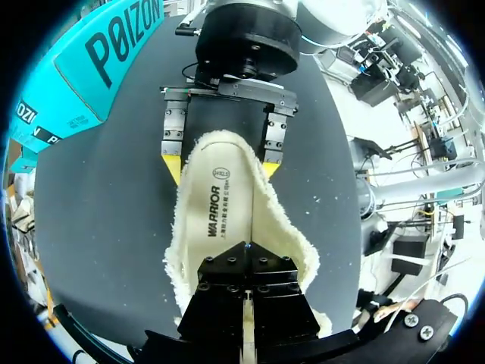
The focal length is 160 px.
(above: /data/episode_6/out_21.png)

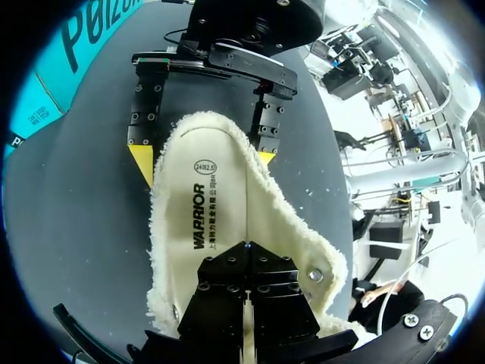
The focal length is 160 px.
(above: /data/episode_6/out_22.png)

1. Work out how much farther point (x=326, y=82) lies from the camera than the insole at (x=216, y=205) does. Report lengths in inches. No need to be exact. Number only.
55
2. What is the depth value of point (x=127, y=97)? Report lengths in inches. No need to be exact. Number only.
5
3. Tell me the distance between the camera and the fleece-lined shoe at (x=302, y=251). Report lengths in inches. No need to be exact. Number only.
3
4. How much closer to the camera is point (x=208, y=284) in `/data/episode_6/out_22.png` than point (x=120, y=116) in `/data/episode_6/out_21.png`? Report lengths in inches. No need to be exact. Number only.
4
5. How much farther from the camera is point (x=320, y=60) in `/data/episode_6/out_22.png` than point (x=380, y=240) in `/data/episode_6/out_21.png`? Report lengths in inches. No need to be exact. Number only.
21
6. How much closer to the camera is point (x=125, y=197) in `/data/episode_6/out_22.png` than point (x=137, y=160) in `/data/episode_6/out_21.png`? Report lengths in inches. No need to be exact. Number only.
2
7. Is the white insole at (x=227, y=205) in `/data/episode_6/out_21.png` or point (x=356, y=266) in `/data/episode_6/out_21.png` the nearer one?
white insole at (x=227, y=205) in `/data/episode_6/out_21.png`
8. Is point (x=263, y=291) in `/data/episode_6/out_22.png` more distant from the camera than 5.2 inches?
no
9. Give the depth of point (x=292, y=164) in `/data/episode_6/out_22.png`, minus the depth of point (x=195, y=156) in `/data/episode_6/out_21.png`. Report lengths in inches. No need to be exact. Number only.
2
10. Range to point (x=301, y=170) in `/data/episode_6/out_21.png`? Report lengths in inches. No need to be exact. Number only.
8
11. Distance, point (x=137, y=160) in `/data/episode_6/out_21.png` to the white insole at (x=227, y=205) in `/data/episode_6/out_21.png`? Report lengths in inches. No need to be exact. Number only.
5
